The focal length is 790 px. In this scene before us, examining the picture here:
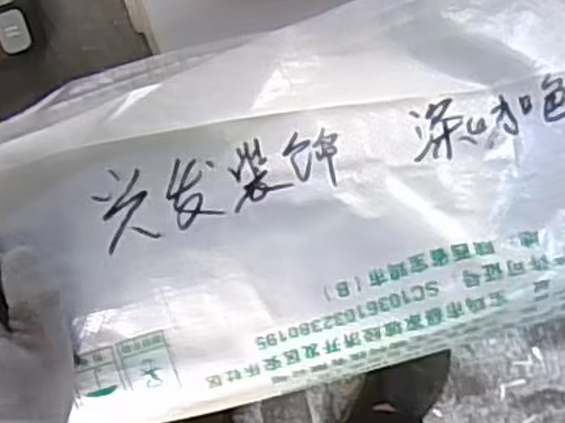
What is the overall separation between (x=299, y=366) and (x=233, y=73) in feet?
0.61

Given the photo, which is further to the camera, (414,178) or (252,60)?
(414,178)

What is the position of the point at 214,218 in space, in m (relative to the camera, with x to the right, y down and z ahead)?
(-0.040, 0.004, 0.464)

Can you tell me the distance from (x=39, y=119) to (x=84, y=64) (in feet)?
0.14

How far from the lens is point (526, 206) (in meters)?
0.47

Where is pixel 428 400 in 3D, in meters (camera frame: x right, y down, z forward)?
(0.194, 0.259, 1.130)

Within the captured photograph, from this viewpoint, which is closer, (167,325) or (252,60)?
(252,60)

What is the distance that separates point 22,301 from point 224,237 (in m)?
0.12

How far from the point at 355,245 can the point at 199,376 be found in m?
0.12

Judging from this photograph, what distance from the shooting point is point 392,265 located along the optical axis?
0.48 metres

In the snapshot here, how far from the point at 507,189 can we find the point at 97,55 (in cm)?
24.4

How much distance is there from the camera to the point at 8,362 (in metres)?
0.41

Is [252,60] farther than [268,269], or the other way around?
[268,269]

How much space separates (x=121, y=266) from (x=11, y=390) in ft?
0.32

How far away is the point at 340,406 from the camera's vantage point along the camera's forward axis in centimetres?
114.6

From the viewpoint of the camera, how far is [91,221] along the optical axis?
1.492 ft

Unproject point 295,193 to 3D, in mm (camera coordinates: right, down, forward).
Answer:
(7, -11, 470)

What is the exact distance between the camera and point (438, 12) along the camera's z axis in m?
0.42

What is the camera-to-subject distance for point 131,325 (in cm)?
47.3

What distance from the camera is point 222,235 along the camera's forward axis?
0.47m

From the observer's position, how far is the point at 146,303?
47.2 cm
